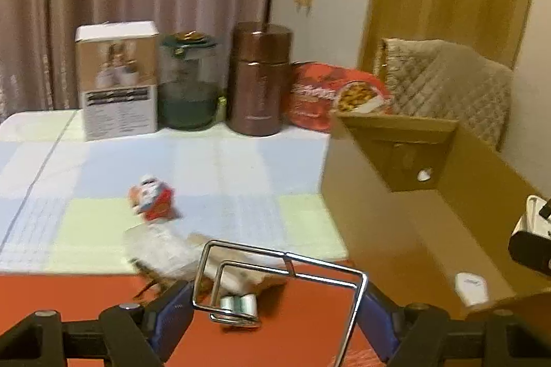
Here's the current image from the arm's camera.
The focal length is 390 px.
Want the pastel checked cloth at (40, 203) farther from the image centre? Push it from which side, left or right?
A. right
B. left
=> A
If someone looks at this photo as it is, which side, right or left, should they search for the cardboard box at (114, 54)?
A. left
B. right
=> A
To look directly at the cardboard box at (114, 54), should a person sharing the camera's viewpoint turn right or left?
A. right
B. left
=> B
